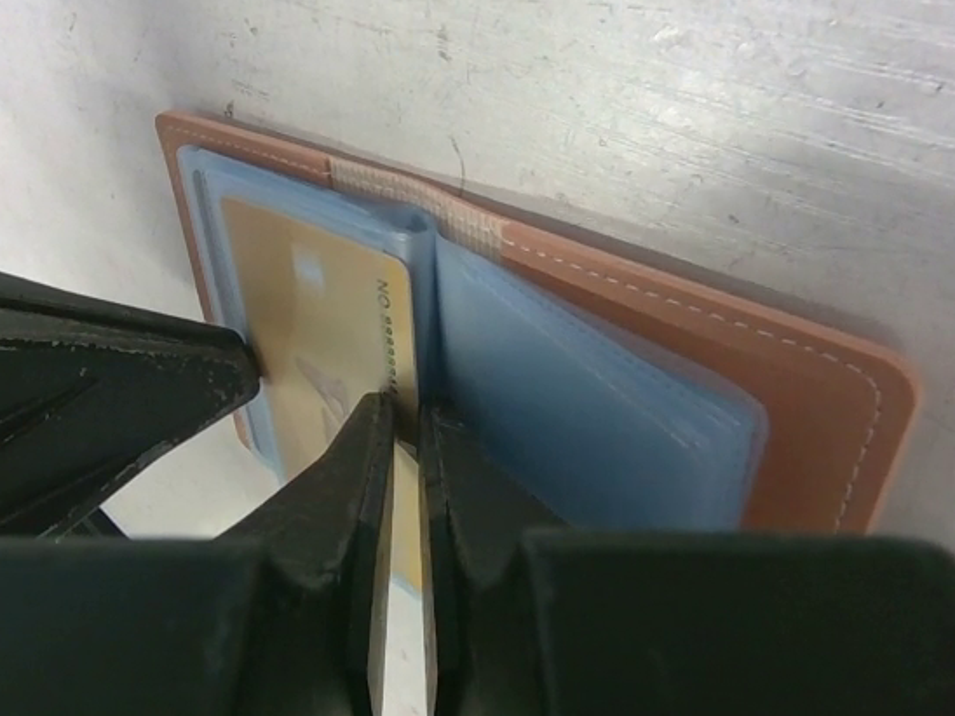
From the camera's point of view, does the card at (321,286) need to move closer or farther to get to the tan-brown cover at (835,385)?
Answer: closer
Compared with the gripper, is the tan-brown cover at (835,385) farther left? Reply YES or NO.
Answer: NO
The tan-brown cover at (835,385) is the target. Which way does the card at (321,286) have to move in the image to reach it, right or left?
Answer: right
